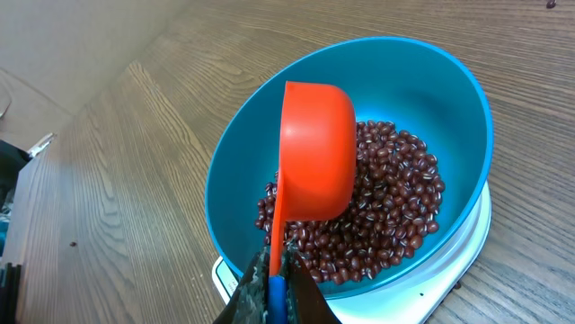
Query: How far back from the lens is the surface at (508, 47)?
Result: 25.9 cm from the camera.
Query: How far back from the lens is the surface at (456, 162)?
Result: 17.0 cm from the camera.
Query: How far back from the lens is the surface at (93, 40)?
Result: 73.0 cm from the camera.
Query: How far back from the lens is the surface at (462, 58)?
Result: 27.6 cm from the camera.
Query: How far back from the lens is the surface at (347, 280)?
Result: 17.3 cm from the camera.
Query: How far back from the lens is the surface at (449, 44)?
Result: 29.2 cm from the camera.
